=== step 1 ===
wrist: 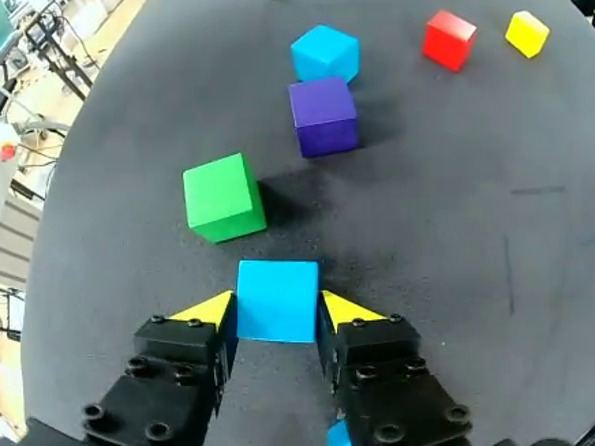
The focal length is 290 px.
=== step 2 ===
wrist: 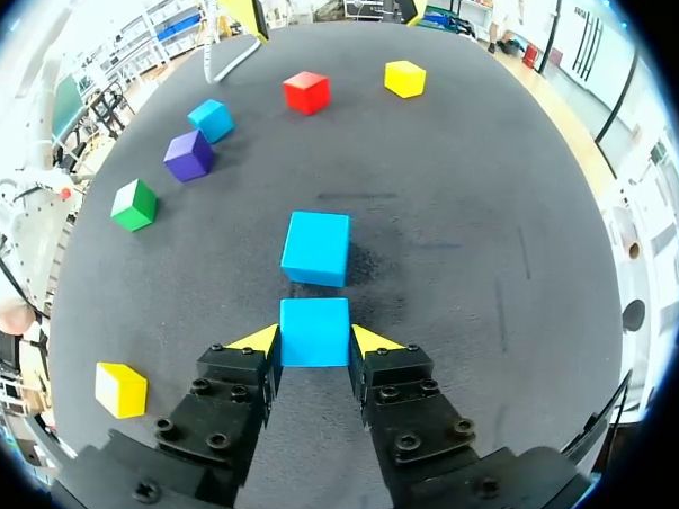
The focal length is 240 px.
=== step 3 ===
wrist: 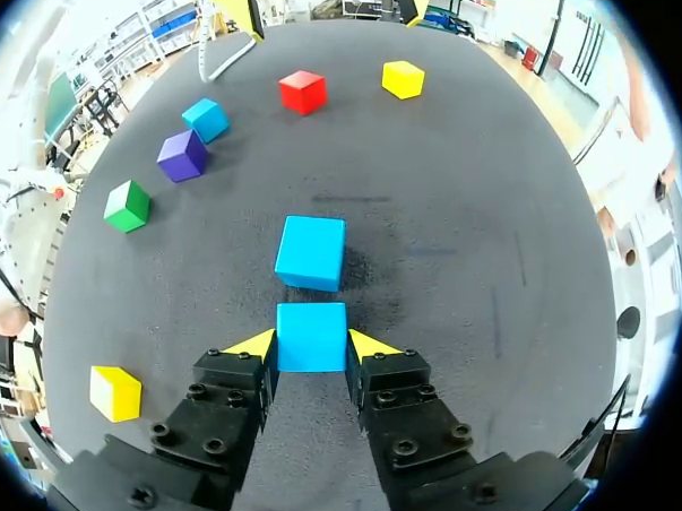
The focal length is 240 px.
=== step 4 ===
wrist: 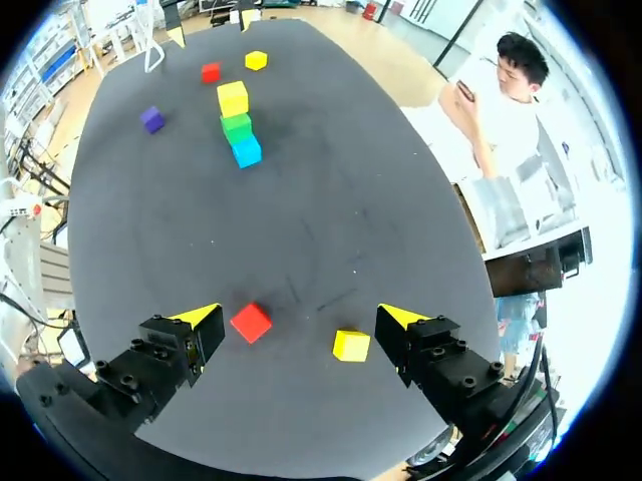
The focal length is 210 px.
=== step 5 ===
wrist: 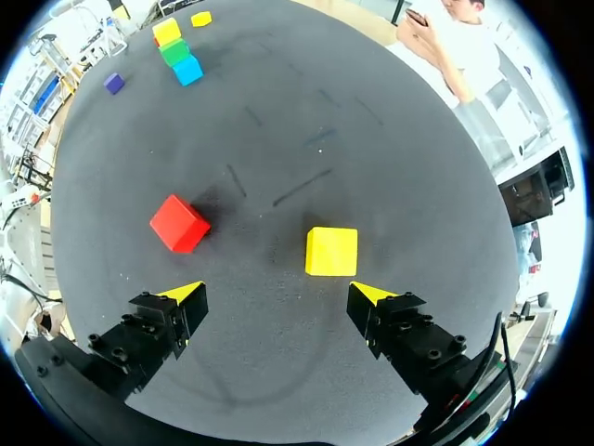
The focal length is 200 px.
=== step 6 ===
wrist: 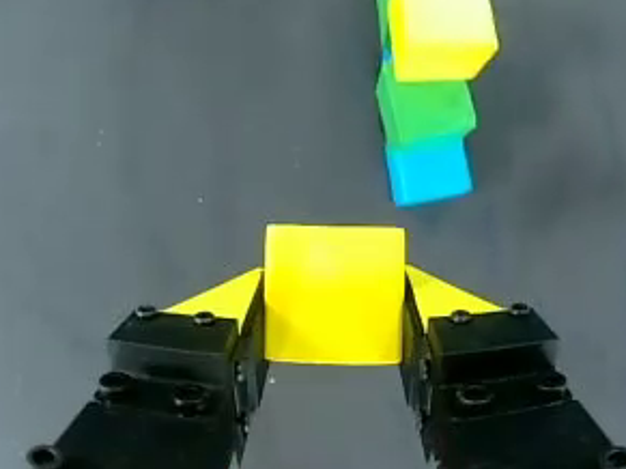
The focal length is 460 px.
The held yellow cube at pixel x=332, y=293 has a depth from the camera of 10.8 cm.
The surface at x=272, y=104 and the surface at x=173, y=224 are 7.7 cm apart.
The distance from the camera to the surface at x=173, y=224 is 21.6 cm.
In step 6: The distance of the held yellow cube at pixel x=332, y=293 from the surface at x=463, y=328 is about 3.5 cm.
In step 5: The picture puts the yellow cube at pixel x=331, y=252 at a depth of 11.8 cm.
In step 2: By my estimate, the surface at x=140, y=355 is 11.5 cm from the camera.
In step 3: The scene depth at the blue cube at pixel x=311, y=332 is 9.7 cm.
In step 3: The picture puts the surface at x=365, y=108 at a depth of 19.0 cm.
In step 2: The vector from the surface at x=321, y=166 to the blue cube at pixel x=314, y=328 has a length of 11.8 cm.
